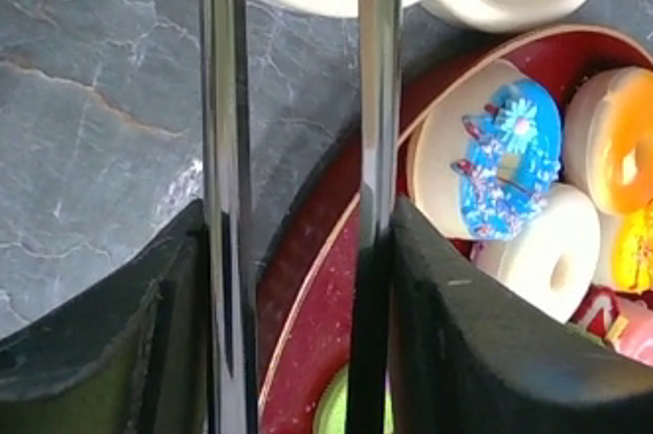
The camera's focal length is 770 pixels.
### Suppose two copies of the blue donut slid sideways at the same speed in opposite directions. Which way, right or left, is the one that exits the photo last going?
left

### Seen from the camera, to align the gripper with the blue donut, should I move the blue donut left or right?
left

